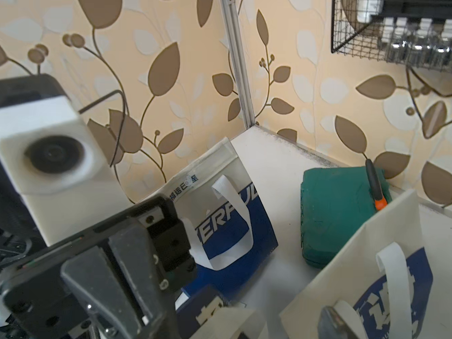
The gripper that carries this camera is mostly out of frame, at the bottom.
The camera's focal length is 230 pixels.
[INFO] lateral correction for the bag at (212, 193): left by 4 cm
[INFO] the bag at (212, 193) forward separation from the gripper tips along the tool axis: 25 cm
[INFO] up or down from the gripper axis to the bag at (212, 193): down
